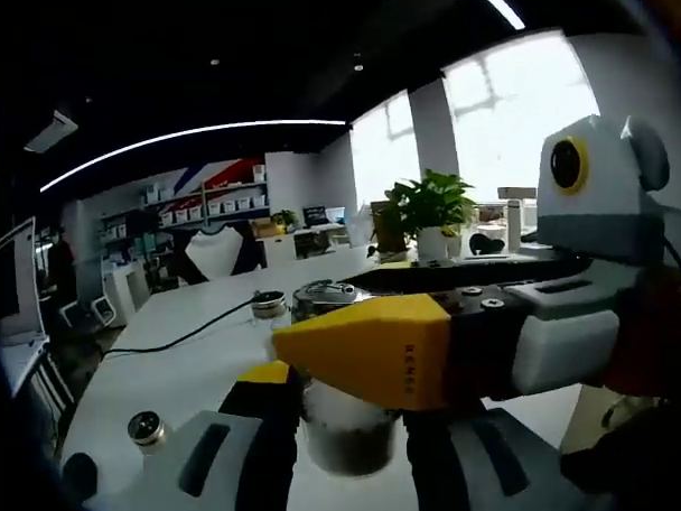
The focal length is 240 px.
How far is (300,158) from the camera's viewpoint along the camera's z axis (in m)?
5.273

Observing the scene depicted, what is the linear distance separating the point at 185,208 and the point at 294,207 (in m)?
2.496

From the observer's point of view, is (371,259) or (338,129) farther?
(338,129)

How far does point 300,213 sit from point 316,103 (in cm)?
255.5

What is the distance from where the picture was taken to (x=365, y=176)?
4049mm

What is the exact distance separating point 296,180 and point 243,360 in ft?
17.369

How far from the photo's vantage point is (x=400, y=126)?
9.876 feet

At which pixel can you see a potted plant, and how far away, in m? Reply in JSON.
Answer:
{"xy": [435, 207], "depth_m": 0.845}

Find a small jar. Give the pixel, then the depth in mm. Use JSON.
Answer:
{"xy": [267, 306], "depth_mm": 317}

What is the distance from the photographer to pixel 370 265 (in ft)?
3.131

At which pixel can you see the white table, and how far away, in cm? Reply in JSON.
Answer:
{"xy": [189, 370], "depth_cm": 33.2}

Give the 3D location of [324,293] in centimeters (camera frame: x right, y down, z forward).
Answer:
(-0.6, 1.3, 7.9)

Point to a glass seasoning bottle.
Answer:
(345, 438)

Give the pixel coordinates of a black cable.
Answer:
(197, 331)

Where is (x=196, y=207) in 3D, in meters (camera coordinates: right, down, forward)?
(-3.087, -1.012, 4.295)

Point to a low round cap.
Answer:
(146, 426)

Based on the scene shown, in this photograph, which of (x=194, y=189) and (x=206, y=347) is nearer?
(x=206, y=347)

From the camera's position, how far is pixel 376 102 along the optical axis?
315.3cm

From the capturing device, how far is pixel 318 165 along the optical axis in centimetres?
546.8

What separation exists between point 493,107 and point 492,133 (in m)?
0.315

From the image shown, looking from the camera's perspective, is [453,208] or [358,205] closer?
[453,208]

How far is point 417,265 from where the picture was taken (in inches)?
4.37

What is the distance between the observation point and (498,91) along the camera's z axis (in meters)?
1.571
